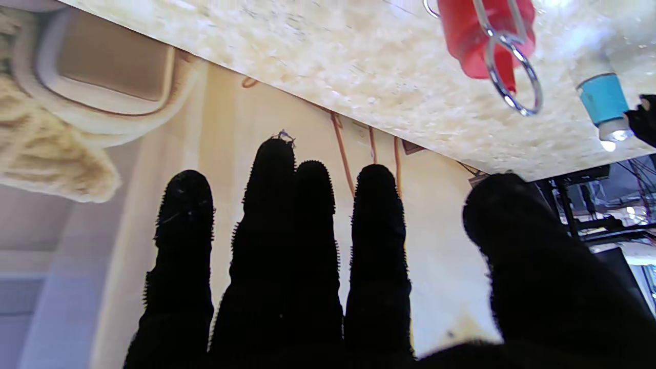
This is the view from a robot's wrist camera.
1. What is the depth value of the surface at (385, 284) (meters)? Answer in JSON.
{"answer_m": 0.106}
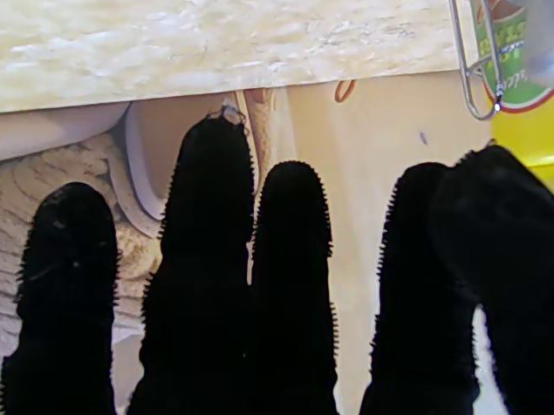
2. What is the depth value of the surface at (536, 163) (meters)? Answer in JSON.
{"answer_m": 0.184}
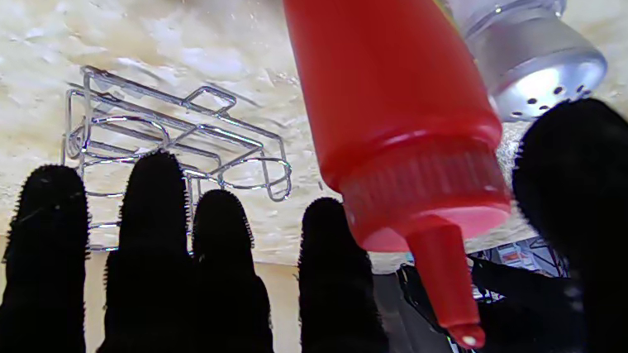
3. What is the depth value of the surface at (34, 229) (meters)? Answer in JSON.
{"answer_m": 0.087}
